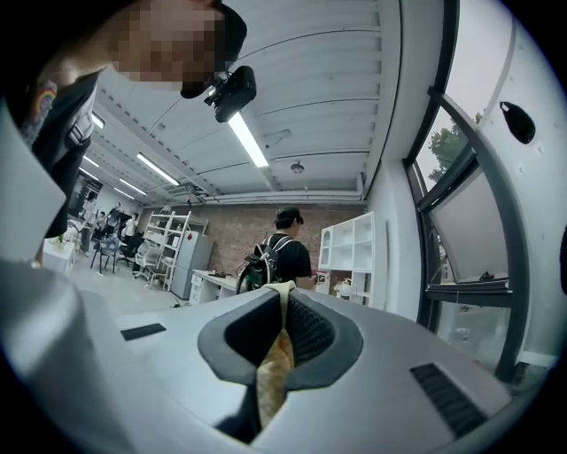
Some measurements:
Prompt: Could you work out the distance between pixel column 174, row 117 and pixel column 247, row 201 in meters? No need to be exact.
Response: about 2.3m

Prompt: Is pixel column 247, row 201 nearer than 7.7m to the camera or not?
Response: yes

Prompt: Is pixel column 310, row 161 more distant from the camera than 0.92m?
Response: yes

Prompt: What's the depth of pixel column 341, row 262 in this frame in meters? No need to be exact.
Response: about 1.8m

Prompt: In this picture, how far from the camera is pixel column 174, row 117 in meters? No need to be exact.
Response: about 1.5m

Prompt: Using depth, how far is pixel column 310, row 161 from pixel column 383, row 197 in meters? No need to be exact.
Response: about 1.3m

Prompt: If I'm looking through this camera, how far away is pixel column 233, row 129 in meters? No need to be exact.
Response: about 1.4m

